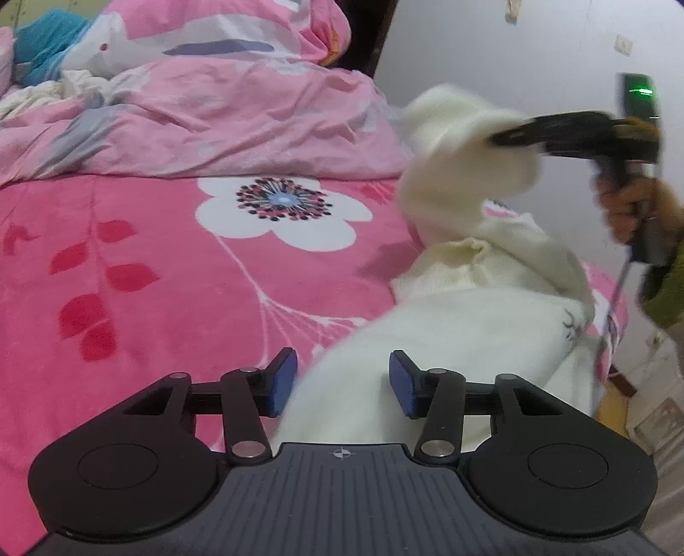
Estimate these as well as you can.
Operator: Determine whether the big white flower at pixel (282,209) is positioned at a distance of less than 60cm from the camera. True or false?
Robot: true
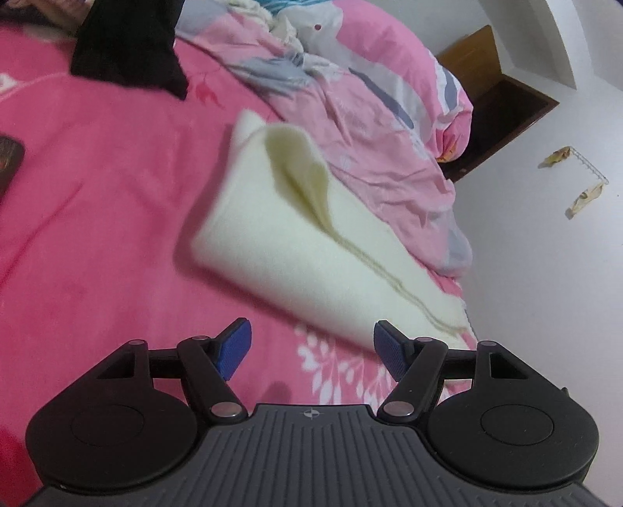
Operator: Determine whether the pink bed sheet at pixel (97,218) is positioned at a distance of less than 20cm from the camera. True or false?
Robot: true
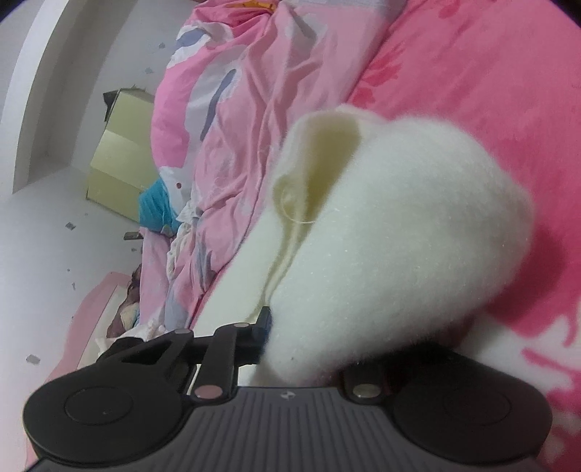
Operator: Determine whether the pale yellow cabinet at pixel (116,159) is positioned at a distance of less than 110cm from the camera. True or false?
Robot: false
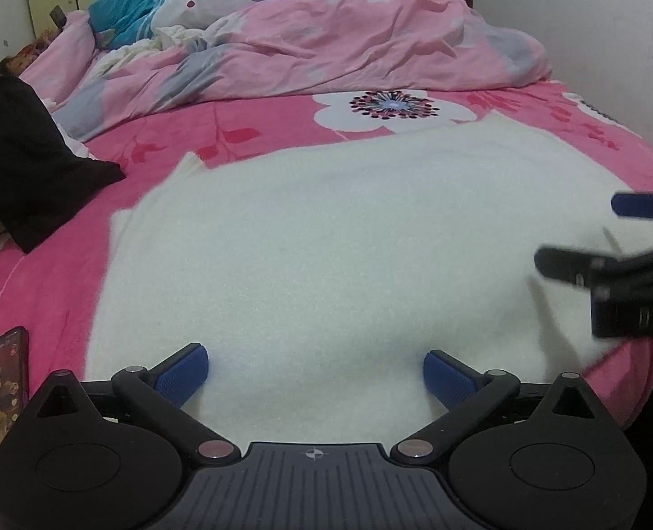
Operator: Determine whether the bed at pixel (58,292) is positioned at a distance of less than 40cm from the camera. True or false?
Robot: true
